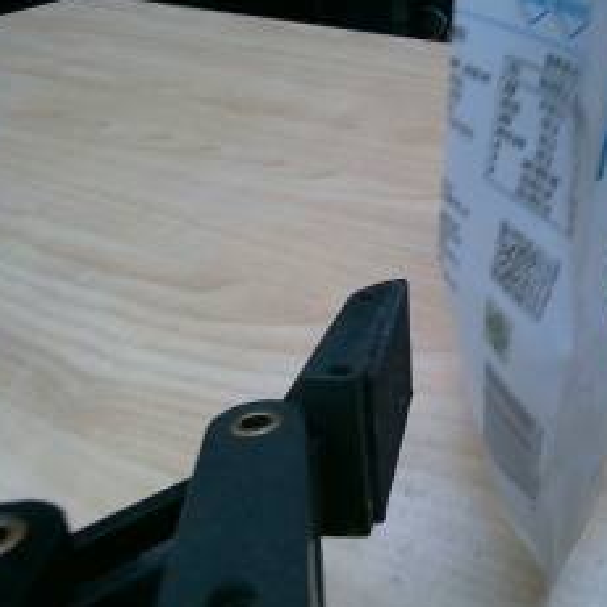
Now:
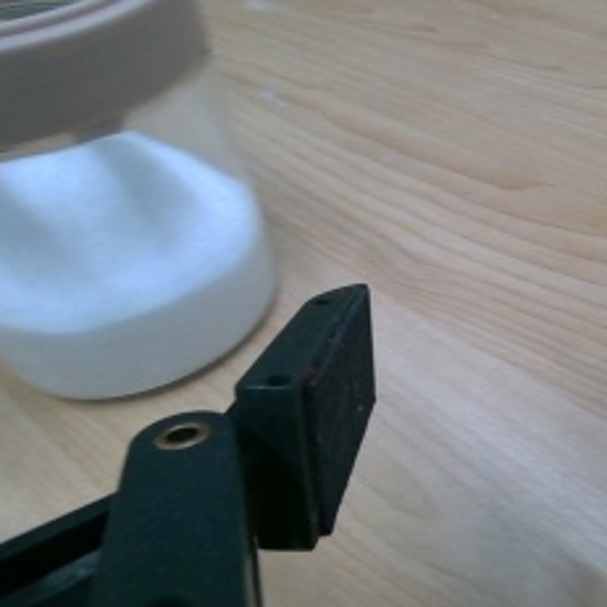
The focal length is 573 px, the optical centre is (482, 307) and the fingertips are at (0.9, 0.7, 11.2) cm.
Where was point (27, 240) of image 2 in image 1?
out of view
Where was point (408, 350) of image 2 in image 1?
[57, 473]
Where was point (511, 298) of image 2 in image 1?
[175, 401]
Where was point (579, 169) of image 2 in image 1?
[275, 260]
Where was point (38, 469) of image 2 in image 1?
out of view
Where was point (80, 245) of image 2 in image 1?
out of view
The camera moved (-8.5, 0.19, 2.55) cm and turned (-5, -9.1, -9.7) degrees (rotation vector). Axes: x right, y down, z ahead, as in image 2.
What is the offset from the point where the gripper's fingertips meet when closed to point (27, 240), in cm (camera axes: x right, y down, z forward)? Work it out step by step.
Match in image 1: out of view, so can't triangulate
Depth ≈ 12.1 cm
Right of the camera = (x - centre x) * depth / focal length = (27 - 482) * 12.1 / 573 = -9.6 cm
Down from the camera = (y - centre y) * depth / focal length = (240 - 307) * 12.1 / 573 = -1.4 cm
Offset = (right, down, depth) - fingertips = (-9.6, -1.4, 12.1) - (0.9, 0.7, 11.2) = (-10.5, -2.1, 0.9) cm
Would the fingertips close on that exact spot? no
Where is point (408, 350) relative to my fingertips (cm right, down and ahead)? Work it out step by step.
Match in image 1: (57, 473)
Lens distortion: small
With the camera's turn undone = (57, 473) rotated by (5, 9.1, 9.7) degrees = (174, 349)
Disparity in x = 174 - 408 = -234 px
Pixels from centre = 174 - 482 = -308 px
Depth = (focal length * move right - pixels from centre * move ahead) / disparity = (573 * (-8.5) - (-308) * 2.55) / (-234) = (-4870.5 - (-785.4)) / (-234) = -4085.1 / (-234) = 17.5 cm
Right of the camera = (x - centre x) * depth / focal length = (408 - 482) * 17.5 / 573 = -2.3 cm
Down from the camera = (y - centre y) * depth / focal length = (350 - 307) * 17.5 / 573 = 1.3 cm
Offset = (right, down, depth) - fingertips = (-2.3, 1.3, 17.5) - (0.9, 0.7, 11.2) = (-3.2, 0.6, 6.3) cm
Would the fingertips close on that exact spot? no
